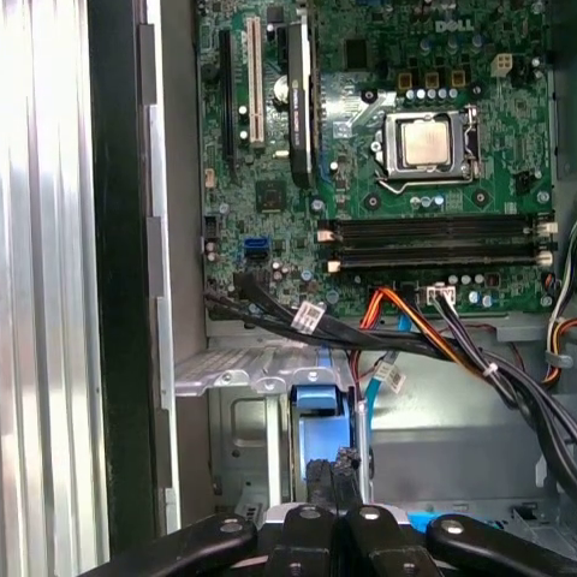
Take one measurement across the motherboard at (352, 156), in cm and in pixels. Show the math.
Physical size ≈ 24.3 cm
Opposite edges: (203, 159), (550, 154)
Size in the image = √((550 - 203)² + (159 - 154)²) = 347 px
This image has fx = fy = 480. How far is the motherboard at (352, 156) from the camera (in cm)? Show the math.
Distance = focal length × physical size / size in the image = 480 × 24.3 / 347 = 33.6 cm
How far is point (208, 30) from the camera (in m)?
0.334
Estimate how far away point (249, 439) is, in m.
0.351
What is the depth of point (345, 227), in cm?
32.5
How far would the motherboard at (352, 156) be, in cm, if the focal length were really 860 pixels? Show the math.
Distance = focal length × physical size / size in the image = 860 × 24.3 / 347 = 60.2 cm
